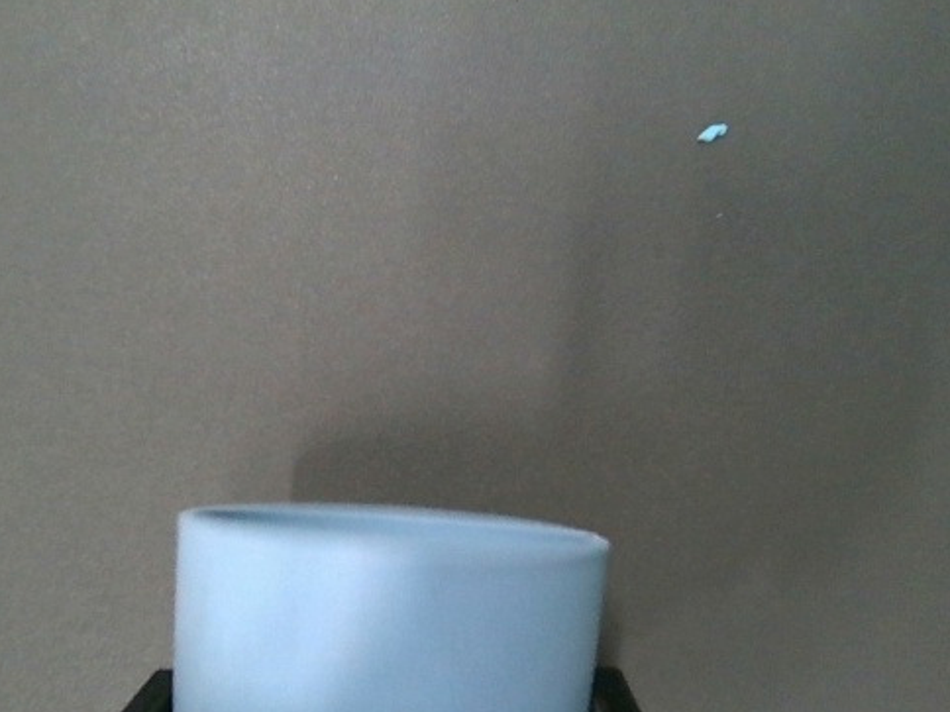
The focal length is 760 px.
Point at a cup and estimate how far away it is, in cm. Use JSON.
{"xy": [385, 663], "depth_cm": 10.9}
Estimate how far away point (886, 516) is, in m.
0.18
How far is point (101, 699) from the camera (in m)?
0.18
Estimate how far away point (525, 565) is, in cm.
11.5
